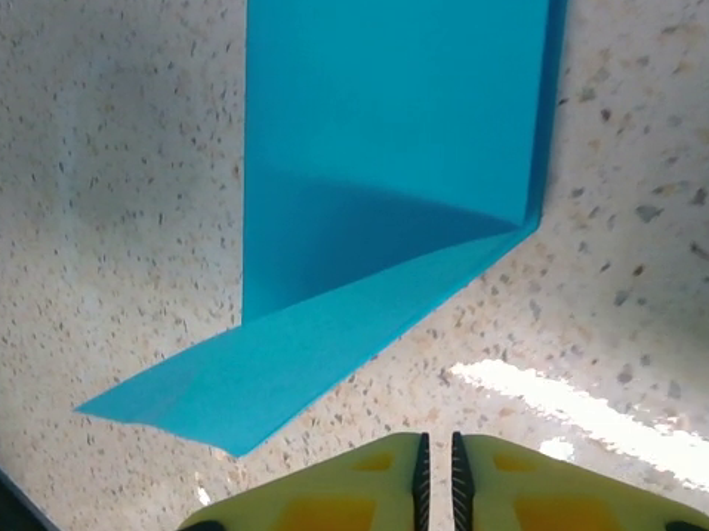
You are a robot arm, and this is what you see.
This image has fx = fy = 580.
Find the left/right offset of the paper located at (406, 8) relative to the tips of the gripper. 0.3in left
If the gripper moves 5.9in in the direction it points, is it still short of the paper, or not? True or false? false
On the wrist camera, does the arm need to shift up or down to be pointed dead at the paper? up
